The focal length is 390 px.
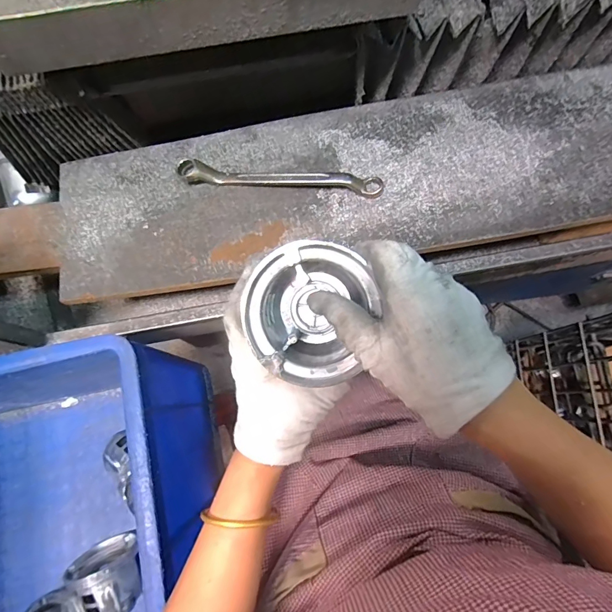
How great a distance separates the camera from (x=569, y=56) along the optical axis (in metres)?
0.43

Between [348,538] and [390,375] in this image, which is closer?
[390,375]

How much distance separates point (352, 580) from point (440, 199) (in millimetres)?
360

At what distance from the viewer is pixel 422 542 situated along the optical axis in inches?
12.13

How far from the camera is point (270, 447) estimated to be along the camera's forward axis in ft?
0.91

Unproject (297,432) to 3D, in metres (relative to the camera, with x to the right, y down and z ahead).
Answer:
(-0.006, 0.090, 0.275)

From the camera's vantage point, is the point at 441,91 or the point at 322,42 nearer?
the point at 322,42

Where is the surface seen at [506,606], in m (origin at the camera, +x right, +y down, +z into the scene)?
(0.102, 0.152, 0.196)

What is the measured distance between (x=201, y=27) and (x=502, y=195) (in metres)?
0.33

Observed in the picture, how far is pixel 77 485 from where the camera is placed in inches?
23.54

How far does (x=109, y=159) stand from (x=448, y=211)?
0.38 m

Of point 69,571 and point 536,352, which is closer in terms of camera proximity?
point 69,571

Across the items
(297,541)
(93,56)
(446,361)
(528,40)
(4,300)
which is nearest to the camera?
(446,361)

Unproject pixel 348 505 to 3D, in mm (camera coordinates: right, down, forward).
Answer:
(41, 192, 373)

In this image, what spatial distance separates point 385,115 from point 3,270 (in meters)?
0.45

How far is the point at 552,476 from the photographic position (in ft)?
0.72

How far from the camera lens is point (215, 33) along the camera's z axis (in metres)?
0.31

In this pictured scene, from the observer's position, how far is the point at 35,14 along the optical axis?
26.9 centimetres

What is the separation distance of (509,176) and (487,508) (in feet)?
1.09

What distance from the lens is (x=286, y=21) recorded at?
0.31 metres

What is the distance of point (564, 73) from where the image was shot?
1.460ft

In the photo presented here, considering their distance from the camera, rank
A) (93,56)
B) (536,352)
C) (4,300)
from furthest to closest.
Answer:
1. (536,352)
2. (4,300)
3. (93,56)

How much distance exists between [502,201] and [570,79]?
7.02 inches
